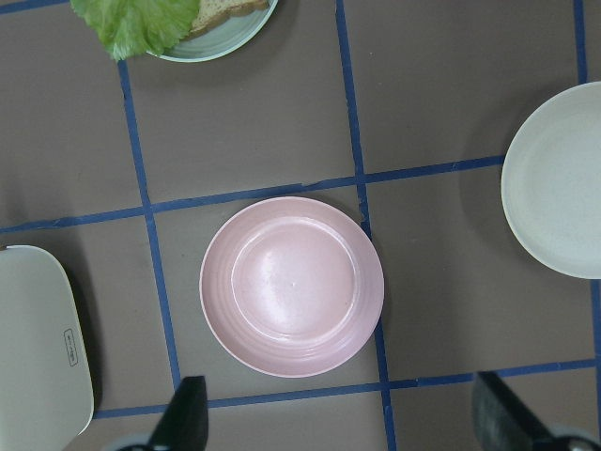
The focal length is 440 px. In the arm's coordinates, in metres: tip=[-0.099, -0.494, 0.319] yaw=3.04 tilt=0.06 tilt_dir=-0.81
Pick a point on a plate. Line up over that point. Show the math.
Plate: pixel (293, 279)
Where the gripper would land: (330, 256)
Gap right in the image ≈ -0.043 m
Gap up in the image ≈ -0.025 m
Image right, in the arm's axes = (cos(yaw), sin(yaw)) = (cos(3.04), sin(3.04)) = (-0.995, 0.101)
Image up, in the arm's axes = (-sin(yaw), cos(yaw)) = (-0.101, -0.995)
Move = gap right × image right + gap up × image up = -0.043 × (-0.995, 0.101) + (-0.025) × (-0.101, -0.995) = (0.045, 0.021) m
Target = tip + move = (-0.099, -0.494) + (0.045, 0.021) = (-0.054, -0.473) m
Length of the move = √(0.045² + 0.021²) = 0.050 m
Lined up before the move (within 0.02 m)? 0.050 ≥ 0.02, so no
